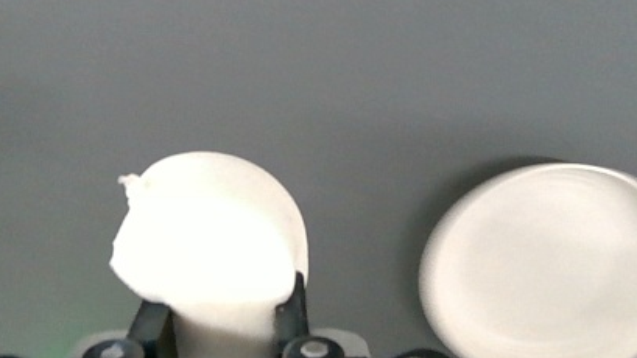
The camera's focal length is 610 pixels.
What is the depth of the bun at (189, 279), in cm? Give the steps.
Actual size ≈ 4.4 cm
Endpoints: (112, 269), (294, 293)
Size in pixels = sqrt((294 - 112)^2 + (293 - 269)^2) = 184 px
Distance from the camera = focal length * actual size / size in pixels = 610 * 4.4 / 184 = 14.6 cm
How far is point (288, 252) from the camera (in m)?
0.145
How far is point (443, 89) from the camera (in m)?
0.464
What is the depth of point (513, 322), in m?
0.509
